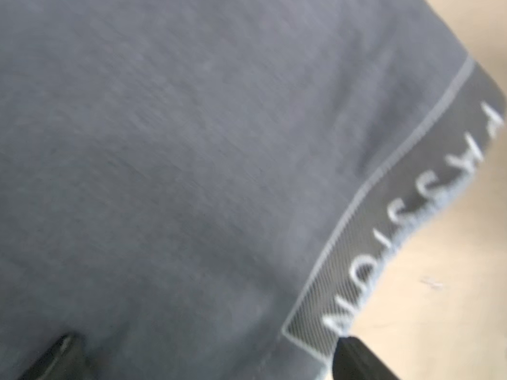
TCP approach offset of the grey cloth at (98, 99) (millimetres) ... 27
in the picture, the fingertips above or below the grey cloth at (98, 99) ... below
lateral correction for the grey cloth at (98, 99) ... left
